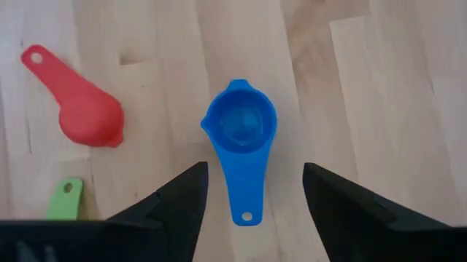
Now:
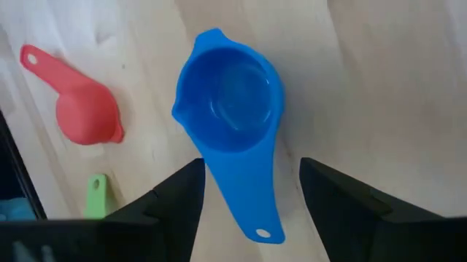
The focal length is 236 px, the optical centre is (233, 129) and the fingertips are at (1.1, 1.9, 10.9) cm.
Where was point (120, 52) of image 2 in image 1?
[143, 75]
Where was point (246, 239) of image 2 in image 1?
[228, 223]
